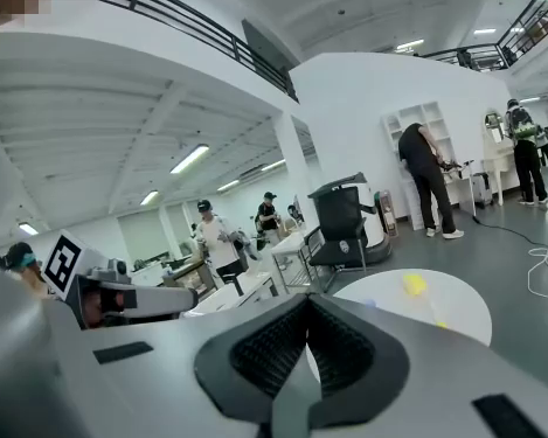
Prompt: Let me know the depth of the surface at x=318, y=131. Give it in metres.
Response: 2.9 m from the camera.

Prompt: Let me know the depth of the surface at x=264, y=178. Give it in metres.
Response: 5.6 m from the camera.

Prompt: Let me know the depth of the surface at x=377, y=87. Give it in metres.
Response: 2.1 m from the camera.

Prompt: Let me know the depth of the surface at x=444, y=131. Give it in metres.
Response: 1.7 m from the camera.

Prompt: Let me know the depth of the surface at x=327, y=80. Give it in metres.
Response: 2.6 m from the camera.

Prompt: Let me know the depth of the surface at x=383, y=208. Give it in metres.
Response: 2.1 m from the camera.

